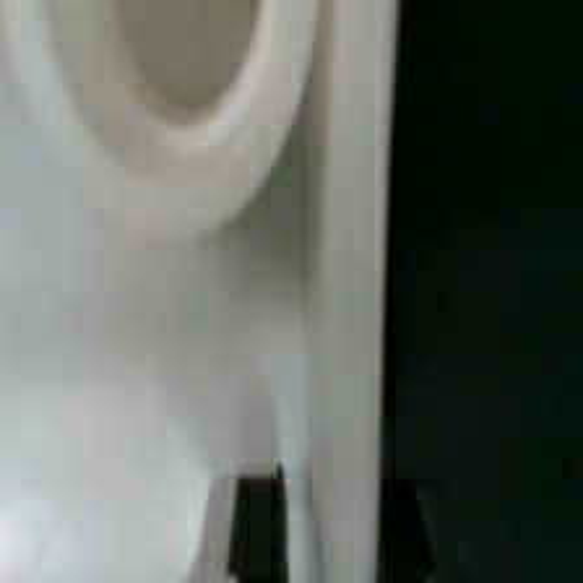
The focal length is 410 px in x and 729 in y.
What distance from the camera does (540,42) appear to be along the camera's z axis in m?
0.091

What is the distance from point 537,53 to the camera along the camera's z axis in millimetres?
92
